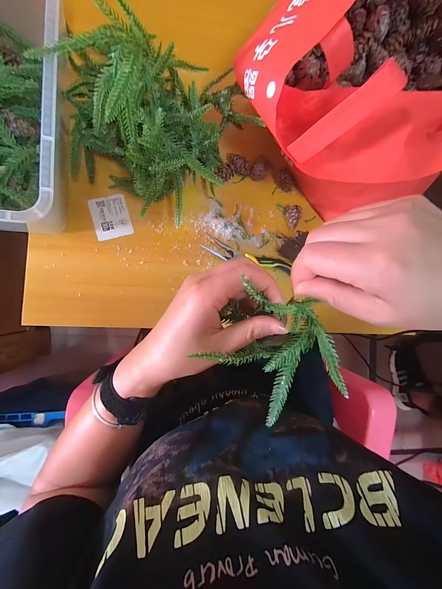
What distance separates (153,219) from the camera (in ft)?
1.132

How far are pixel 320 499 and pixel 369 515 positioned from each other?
2.9cm

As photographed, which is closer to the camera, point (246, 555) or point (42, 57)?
point (246, 555)

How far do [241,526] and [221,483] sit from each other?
2.6 centimetres

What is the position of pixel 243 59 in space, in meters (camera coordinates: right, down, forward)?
(0.023, -0.243, 0.250)

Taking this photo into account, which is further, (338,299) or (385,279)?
(338,299)

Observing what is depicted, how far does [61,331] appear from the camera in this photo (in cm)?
82.0

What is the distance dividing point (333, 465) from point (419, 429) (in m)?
1.118

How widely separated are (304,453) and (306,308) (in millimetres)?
114

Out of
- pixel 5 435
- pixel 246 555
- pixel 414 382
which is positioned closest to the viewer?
pixel 246 555

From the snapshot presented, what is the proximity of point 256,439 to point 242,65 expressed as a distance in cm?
36.5

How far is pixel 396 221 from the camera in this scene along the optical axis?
126mm

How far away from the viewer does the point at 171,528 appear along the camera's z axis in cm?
16.0

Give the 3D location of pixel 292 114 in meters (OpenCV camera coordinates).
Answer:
(0.077, -0.193, 0.259)

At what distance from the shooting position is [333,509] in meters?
0.159

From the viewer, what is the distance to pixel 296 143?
0.799ft

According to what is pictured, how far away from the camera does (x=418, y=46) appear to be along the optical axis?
0.316 meters

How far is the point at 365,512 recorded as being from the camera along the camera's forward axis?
0.157m

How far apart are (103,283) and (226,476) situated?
27.3cm

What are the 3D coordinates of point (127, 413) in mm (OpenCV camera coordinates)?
(-78, 98, 200)

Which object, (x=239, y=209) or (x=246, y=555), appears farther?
(x=239, y=209)

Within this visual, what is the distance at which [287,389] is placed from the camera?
0.201 metres

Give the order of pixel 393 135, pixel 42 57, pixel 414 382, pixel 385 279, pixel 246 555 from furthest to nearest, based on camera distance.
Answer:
pixel 414 382 → pixel 393 135 → pixel 42 57 → pixel 246 555 → pixel 385 279
